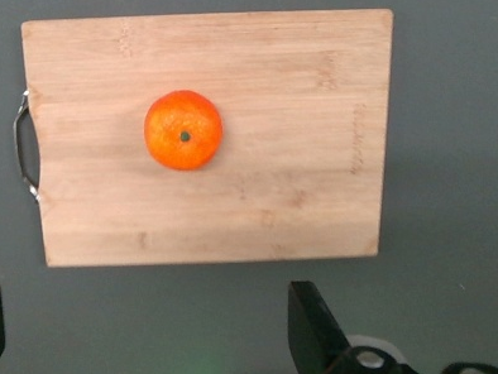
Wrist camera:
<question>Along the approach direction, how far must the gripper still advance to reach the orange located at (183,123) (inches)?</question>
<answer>9.5 inches</answer>
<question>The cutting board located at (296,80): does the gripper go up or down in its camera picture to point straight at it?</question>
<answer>up</answer>
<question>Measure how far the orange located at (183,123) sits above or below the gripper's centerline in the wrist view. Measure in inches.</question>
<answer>up: 1.8 inches</answer>
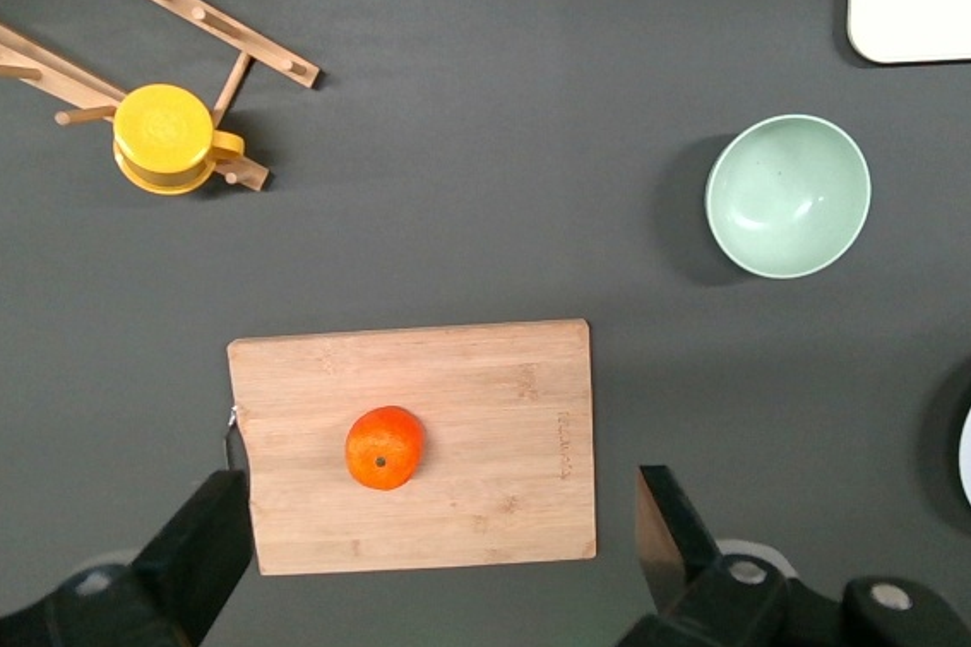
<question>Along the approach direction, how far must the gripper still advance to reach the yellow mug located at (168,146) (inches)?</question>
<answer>12.9 inches</answer>
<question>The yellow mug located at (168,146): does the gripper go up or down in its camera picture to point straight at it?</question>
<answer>up</answer>
